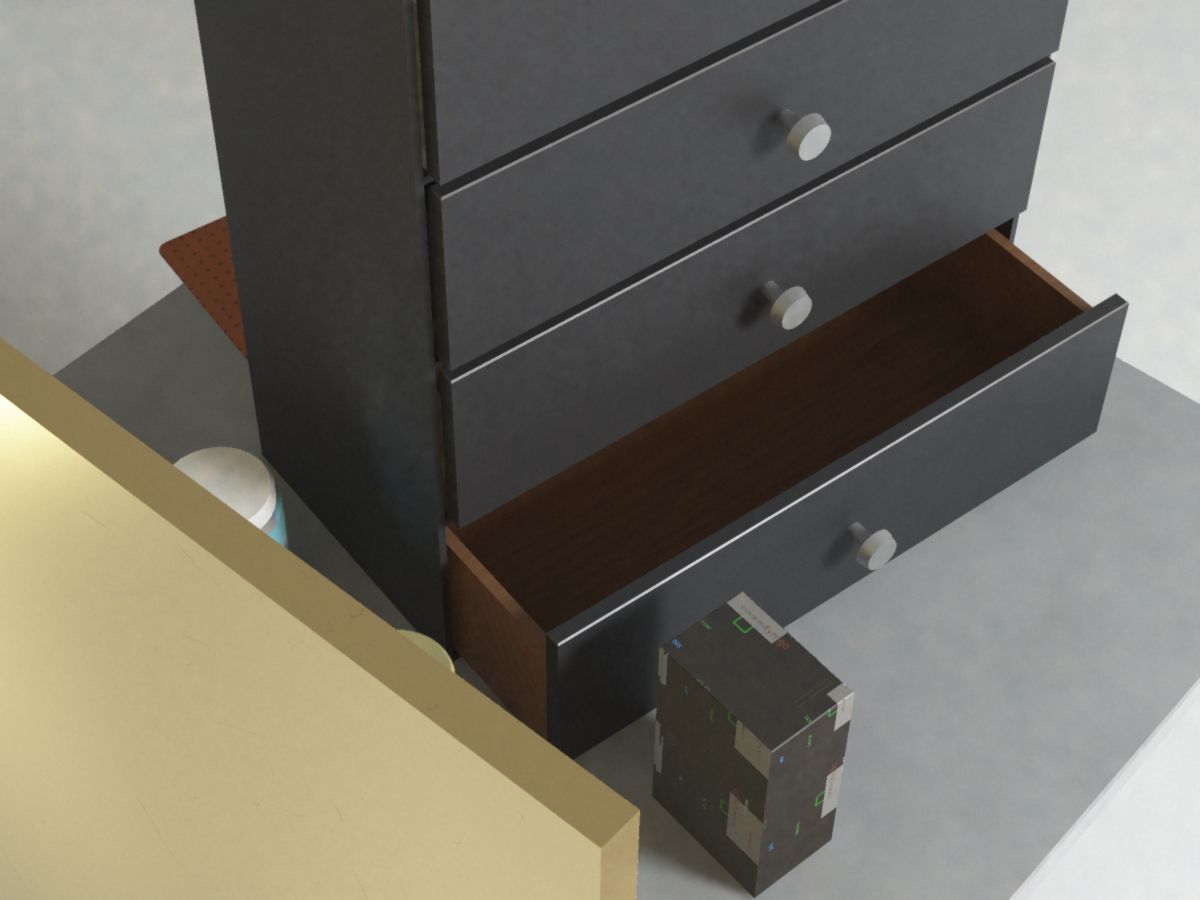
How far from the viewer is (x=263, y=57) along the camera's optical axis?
4.185 ft

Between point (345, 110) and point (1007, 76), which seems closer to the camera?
point (345, 110)

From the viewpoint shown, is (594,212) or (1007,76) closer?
(594,212)

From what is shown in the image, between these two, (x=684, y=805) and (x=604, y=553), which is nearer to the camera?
(x=684, y=805)

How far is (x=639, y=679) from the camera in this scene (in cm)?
143.2

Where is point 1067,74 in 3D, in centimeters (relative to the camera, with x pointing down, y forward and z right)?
(-46.9, 289.8, 58.4)

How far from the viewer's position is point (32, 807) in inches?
48.11

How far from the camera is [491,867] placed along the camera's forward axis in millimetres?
844

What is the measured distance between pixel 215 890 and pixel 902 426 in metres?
0.568

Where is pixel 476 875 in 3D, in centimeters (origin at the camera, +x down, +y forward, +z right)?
(15.7, 85.8, -4.6)

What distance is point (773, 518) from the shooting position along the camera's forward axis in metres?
1.411

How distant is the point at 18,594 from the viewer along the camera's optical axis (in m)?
1.031

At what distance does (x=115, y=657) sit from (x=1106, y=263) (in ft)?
6.181

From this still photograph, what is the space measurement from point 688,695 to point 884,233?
0.347 meters

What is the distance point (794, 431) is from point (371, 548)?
316 millimetres

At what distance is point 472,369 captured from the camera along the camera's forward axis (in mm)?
1298

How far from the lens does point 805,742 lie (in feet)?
4.248
